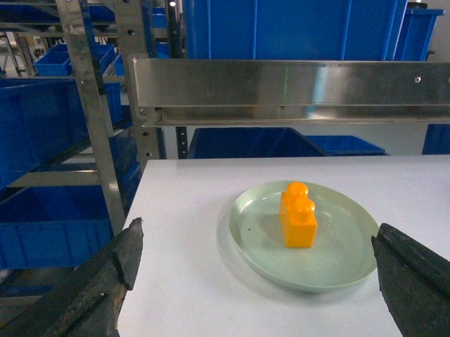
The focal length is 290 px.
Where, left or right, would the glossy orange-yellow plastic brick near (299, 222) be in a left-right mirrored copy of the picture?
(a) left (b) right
a

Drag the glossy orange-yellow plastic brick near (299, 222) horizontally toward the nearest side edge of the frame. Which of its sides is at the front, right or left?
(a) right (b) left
a

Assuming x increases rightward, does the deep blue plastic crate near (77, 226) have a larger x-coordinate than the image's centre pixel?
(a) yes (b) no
b

